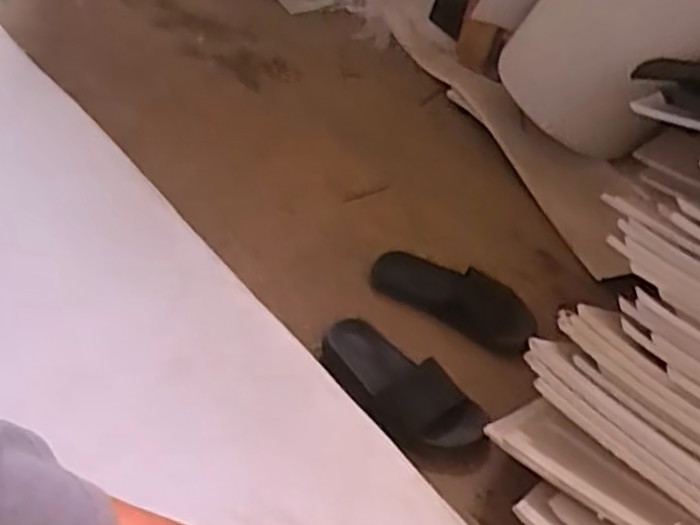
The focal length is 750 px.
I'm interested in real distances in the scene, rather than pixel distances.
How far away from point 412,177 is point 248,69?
45.5cm

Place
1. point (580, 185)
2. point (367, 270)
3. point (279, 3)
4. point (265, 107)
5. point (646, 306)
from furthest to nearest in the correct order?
1. point (279, 3)
2. point (265, 107)
3. point (580, 185)
4. point (367, 270)
5. point (646, 306)

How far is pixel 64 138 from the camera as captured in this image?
1309 mm

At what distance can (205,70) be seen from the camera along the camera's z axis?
1507 mm

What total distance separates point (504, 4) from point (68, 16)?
0.90 metres

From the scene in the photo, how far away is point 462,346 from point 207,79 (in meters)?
0.77

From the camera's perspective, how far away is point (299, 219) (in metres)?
1.31

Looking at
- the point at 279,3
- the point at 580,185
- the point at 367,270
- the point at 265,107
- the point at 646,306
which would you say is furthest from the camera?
the point at 279,3

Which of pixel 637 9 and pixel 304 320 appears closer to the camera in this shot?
pixel 304 320

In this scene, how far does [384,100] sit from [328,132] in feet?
0.46

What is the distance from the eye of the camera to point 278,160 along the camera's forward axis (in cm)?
144.5

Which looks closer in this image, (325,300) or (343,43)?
(325,300)

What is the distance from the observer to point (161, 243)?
1.20 metres

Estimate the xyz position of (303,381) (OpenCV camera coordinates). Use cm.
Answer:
(-6.4, 16.3, 102.5)

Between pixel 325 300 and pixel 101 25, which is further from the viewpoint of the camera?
pixel 101 25

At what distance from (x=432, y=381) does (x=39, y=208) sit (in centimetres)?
70.4

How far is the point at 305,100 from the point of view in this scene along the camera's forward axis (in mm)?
1497

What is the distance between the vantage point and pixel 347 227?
4.074 feet

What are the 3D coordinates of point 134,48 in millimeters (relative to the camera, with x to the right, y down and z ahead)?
(-436, -433, 1513)

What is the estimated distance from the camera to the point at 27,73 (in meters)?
1.43

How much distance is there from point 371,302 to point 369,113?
447 millimetres

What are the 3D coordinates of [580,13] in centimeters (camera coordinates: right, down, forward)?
(42.5, -45.7, 138.6)

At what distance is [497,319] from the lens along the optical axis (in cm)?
109.4
